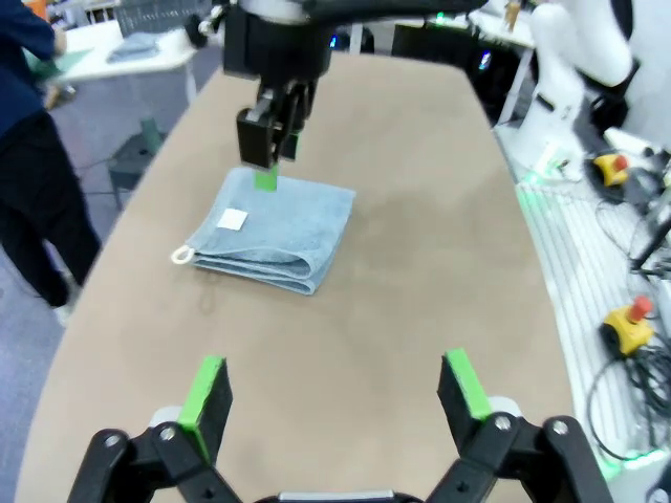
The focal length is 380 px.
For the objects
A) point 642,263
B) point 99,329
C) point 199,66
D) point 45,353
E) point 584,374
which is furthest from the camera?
point 199,66

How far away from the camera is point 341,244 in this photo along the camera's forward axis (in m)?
0.48

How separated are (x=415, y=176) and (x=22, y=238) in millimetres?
1142

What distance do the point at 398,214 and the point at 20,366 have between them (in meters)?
1.60

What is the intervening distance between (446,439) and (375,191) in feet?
1.14

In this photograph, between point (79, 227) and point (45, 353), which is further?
point (45, 353)

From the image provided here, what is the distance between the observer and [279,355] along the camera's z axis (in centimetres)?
37.9

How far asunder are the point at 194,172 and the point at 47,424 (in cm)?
41.2

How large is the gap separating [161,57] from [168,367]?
0.90 metres

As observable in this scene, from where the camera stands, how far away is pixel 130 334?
37.8cm

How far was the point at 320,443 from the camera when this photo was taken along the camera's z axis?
1.070ft

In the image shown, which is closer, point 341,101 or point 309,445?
point 309,445

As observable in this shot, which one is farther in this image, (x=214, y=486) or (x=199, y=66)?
(x=199, y=66)

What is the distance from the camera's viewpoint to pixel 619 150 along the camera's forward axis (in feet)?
2.98

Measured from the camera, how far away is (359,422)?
341 millimetres

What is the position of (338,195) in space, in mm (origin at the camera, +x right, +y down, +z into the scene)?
(4, -83, 502)

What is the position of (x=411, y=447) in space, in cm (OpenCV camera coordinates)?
(7.3, 18.1, 32.6)

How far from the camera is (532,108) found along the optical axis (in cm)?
76.9

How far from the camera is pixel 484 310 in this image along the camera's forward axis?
42.7 centimetres

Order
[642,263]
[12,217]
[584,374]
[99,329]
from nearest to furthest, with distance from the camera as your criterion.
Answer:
[99,329], [584,374], [642,263], [12,217]

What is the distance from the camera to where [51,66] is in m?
0.88

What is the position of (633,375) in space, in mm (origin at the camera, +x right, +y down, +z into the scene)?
(539, 213, 512)

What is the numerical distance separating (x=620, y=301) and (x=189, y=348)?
77.5cm
